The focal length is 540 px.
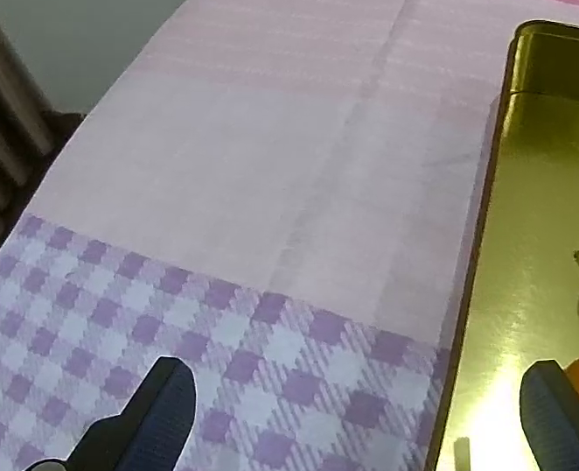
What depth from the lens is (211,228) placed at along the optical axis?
250 millimetres

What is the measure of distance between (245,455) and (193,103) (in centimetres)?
19.6

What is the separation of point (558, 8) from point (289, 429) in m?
0.29

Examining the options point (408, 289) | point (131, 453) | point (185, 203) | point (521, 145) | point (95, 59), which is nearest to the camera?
point (131, 453)

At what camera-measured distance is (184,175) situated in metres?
0.27

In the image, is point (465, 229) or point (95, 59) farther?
point (95, 59)

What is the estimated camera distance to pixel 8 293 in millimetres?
258

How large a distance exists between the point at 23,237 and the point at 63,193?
34 millimetres

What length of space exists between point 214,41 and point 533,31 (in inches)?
7.90

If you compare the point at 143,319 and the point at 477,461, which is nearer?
the point at 477,461

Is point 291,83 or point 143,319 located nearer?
point 143,319

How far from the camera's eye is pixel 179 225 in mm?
255

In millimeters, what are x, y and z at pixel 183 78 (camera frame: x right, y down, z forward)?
(-67, -95, 316)

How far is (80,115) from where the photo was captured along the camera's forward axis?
1026 mm

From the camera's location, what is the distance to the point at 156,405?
9.6cm

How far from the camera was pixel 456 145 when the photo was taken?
0.25m

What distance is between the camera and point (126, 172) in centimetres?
28.3

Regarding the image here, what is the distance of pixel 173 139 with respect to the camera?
0.29m

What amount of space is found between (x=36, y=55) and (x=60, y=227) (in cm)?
79.1

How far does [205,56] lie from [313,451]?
244mm

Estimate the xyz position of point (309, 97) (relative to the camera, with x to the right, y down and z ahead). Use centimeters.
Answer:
(1.0, -7.4, 28.4)

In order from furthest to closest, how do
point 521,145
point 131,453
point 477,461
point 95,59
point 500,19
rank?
1. point 95,59
2. point 500,19
3. point 521,145
4. point 477,461
5. point 131,453

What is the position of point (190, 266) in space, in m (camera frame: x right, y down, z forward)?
(-0.045, 0.014, 0.242)
